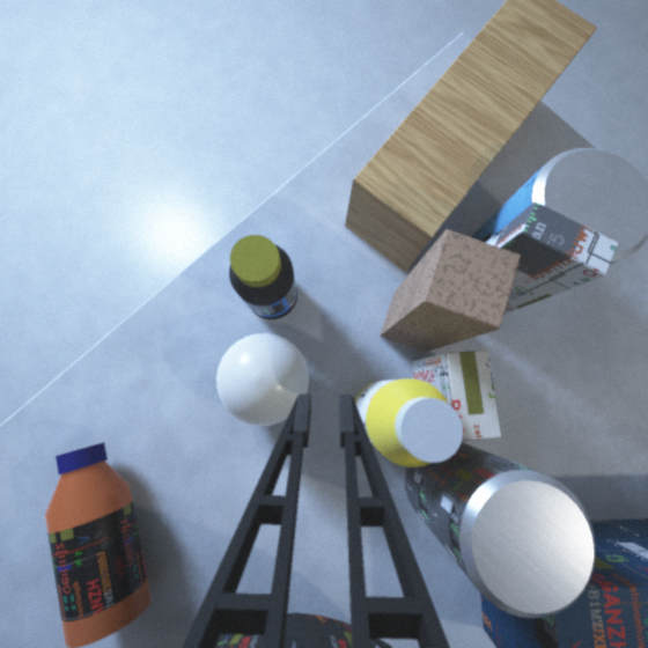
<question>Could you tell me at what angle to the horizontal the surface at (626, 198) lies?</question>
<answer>0 degrees.</answer>
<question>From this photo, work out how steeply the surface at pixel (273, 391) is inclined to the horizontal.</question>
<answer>25 degrees.</answer>
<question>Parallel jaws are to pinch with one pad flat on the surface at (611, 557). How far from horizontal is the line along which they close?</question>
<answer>0 degrees.</answer>
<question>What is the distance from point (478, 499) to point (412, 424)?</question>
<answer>1.9 in.</answer>
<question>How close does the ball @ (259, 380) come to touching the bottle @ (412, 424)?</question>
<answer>1.5 in.</answer>
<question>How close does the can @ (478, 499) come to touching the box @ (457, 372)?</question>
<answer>0.4 in.</answer>
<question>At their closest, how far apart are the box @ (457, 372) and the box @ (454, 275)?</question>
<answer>0.3 in.</answer>
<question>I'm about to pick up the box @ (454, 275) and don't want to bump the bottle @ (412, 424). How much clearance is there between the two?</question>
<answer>1.3 in.</answer>
